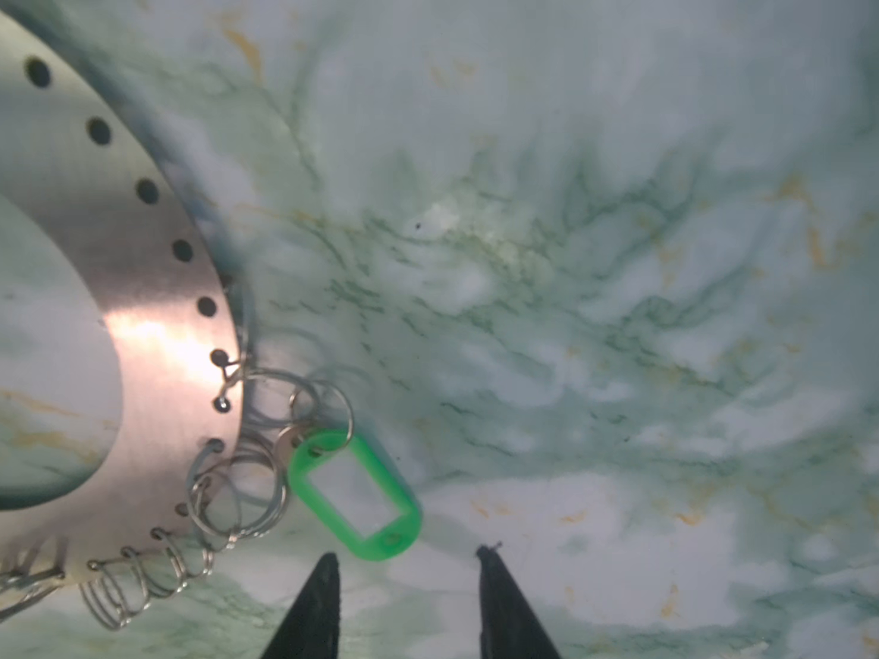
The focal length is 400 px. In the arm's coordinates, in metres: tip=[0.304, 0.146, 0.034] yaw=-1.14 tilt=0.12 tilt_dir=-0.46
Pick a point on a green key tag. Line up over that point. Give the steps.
Green key tag: pixel (332, 477)
Spot straight below the gripper: (392, 499)
Gap right in the picture ≈ -0.016 m
Gap up in the picture ≈ 0.008 m
Picture right, in the arm's axes = (cos(yaw), sin(yaw)) = (cos(-1.14), sin(-1.14)) = (0.418, -0.909)
Picture up, in the arm's axes = (-sin(yaw), cos(yaw)) = (0.909, 0.418)
Move = gap right * picture right + gap up * picture up = -0.016 * (0.418, -0.909) + 0.008 * (0.909, 0.418) = (0.001, 0.018) m
Goal = tip + move = (0.304, 0.146) + (0.001, 0.018) = (0.305, 0.164) m
Distance to move = sqrt(0.001^2 + 0.018^2) = 0.018 m
Already lined up (within 0.02 m)? 0.018 < 0.02, so yes
